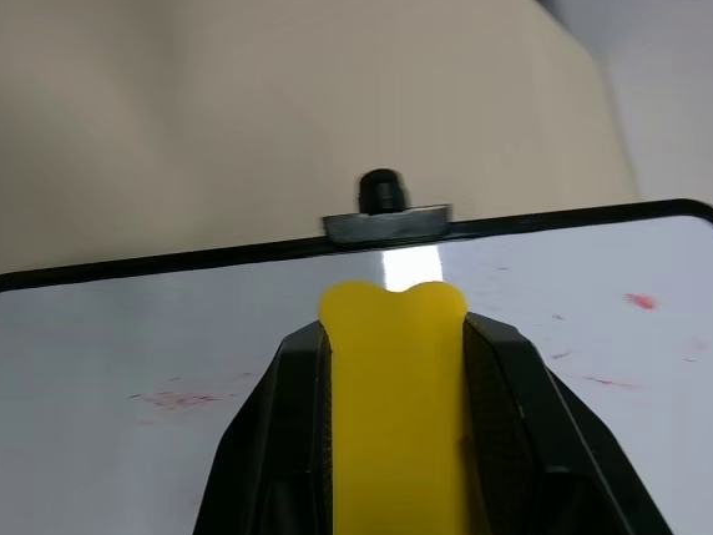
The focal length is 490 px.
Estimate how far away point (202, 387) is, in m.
0.115
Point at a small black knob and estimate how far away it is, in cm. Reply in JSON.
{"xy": [382, 193], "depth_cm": 12.5}
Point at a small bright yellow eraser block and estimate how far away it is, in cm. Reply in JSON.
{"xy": [406, 520], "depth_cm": 7.8}
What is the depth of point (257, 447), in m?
0.066
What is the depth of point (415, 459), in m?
0.083
